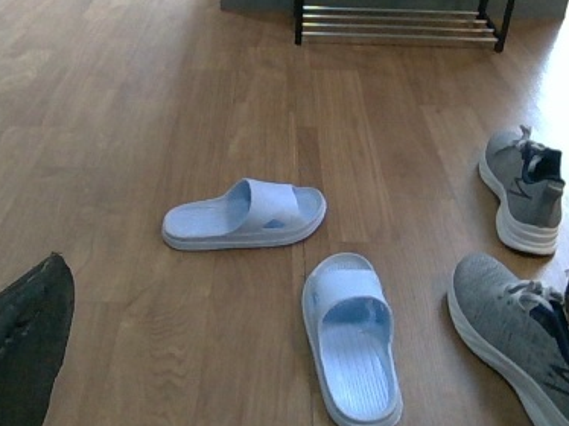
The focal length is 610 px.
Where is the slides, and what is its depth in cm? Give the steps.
Position in the image: (352, 340)
Edges: (314, 354), (393, 336)
Span in the image = sqrt((393 - 314)^2 + (354 - 336)^2) = 81 px
Actual span: about 9.0 cm
Distance = focal length * actual span / span in the image = 610 * 9.0 / 81 = 67.8 cm
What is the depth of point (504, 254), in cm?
82.7
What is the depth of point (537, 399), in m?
0.60
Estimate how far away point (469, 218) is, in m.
0.89
